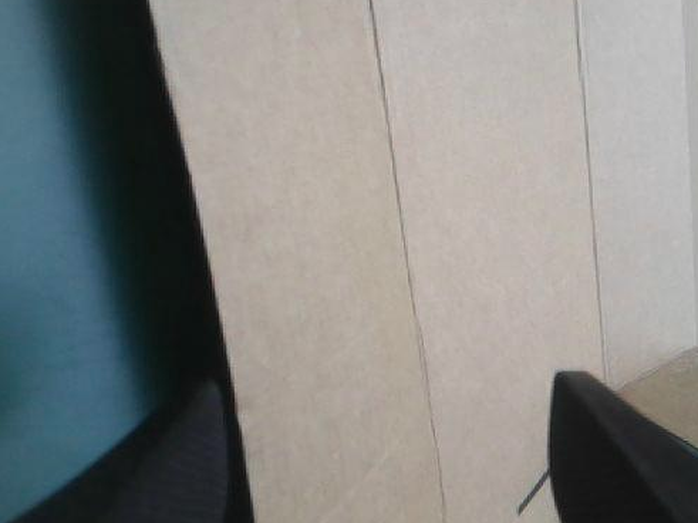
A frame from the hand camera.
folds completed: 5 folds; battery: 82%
**Question:** Does the point at (499, 192) lie farther from the camera than the point at (58, 76)? Yes or no?
**Answer:** Yes.

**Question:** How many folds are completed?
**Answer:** 5 folds

**Question:** Please determine how far apart the point at (499, 192) and the point at (623, 375) are.
**Answer:** Estimated: 19.1cm.

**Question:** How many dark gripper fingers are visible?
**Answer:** There are two dark gripper fingers.

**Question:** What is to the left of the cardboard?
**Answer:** A blue-green surface

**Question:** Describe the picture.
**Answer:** A close-up shows pale brown cardboard with long crease lines beside a blurry blue-green surface, with two dark gripper fingers at the bottom edge.

